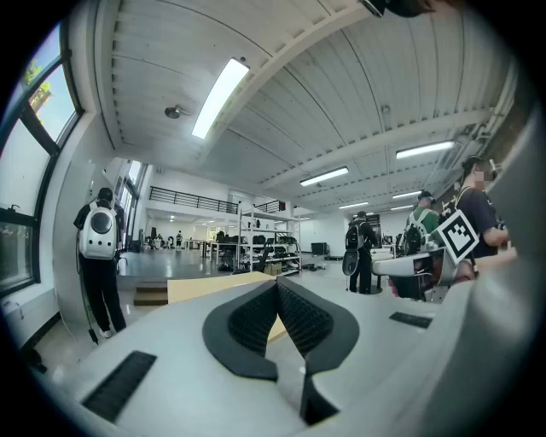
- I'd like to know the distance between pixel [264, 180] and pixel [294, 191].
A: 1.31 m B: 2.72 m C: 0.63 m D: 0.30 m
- A
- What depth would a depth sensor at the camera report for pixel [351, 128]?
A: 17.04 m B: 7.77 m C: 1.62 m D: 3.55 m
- C
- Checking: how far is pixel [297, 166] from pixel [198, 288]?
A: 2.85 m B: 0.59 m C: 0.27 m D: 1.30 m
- A
